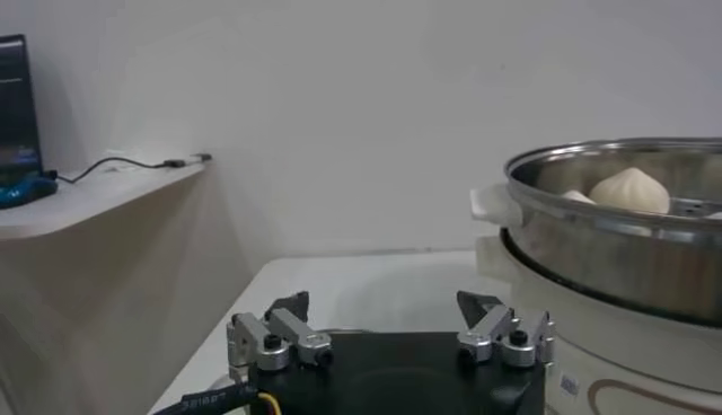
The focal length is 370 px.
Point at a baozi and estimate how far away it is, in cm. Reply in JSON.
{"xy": [630, 191], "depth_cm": 39.1}
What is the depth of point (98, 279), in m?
0.838
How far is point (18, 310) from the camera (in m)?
0.900
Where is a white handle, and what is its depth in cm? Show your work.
Pixel: (494, 208)
Edge pixels: (470, 205), (518, 205)
Size in the image = 518 - 470 = 48 px
True size ≈ 4.5 cm
Distance = focal length * true size / size in the image = 370 * 4.5 / 48 = 34.7 cm
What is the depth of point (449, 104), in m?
0.624
